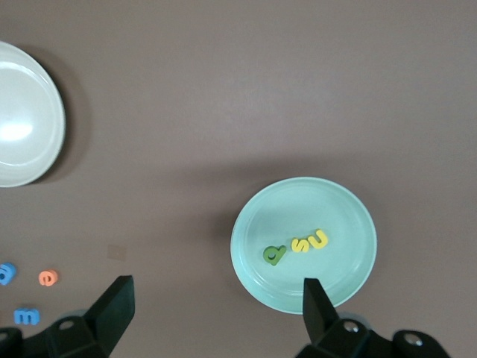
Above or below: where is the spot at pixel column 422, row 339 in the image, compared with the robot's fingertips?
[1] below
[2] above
[1]
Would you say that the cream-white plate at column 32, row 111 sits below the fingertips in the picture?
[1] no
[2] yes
[1]
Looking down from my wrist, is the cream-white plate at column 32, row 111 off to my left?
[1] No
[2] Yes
[2]
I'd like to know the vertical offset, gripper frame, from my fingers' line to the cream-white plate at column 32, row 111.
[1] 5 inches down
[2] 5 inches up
[2]
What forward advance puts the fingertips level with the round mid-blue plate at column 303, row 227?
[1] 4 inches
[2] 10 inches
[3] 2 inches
[2]
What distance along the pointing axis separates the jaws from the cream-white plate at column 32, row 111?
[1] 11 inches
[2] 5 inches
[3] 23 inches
[1]
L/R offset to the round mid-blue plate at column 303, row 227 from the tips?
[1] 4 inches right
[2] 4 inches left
[1]
